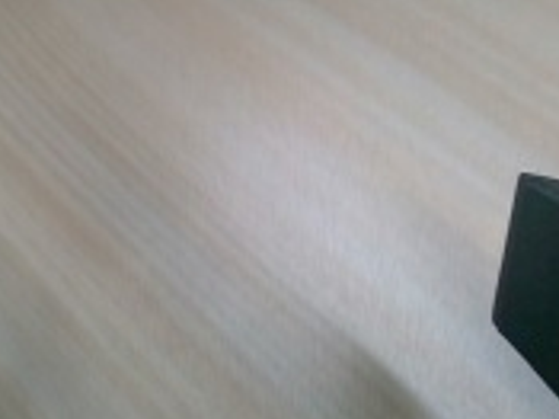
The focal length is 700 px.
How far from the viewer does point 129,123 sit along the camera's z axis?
0.141m

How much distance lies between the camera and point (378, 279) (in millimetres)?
136

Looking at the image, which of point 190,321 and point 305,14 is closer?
point 190,321

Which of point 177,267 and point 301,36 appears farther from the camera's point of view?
point 301,36

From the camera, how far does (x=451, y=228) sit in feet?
0.472

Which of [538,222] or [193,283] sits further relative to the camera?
[193,283]

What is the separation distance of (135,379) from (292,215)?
43 mm

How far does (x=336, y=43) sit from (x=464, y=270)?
0.057m

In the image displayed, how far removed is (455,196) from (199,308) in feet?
0.186

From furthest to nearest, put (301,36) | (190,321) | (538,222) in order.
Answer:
(301,36) > (190,321) > (538,222)

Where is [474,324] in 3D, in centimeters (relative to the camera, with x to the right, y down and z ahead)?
(3.4, 2.0, 13.5)

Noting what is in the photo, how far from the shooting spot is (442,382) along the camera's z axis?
5.11 inches

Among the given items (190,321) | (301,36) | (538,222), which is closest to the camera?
(538,222)

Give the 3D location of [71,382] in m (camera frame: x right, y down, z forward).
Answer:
(-0.035, 0.030, 0.117)

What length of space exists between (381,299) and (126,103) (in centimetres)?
6.4

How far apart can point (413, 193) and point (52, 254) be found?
0.236 ft

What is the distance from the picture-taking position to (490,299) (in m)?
0.138

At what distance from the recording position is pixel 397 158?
149 mm

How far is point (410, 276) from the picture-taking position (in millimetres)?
138

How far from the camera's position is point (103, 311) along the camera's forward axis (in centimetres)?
12.3

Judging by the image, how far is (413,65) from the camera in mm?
160

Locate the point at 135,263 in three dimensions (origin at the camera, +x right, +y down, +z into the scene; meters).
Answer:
(-0.027, 0.010, 0.128)

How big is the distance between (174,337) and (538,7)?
4.63 inches
